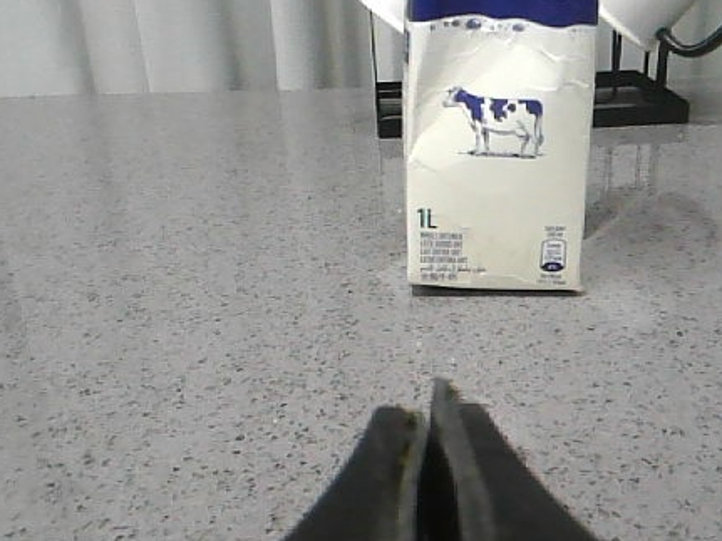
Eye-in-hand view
Q: how far should the hand go to the side and up or down to be in front of the milk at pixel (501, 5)
Use a full sentence.
A: To point right at the milk, I need to shift 3.2 cm to the right and 5.7 cm up.
Q: how far in front of the tool tip is the milk, along the approach
Use a full sentence.
A: The fingertips would draw level with the milk after a forward move of 21.8 cm.
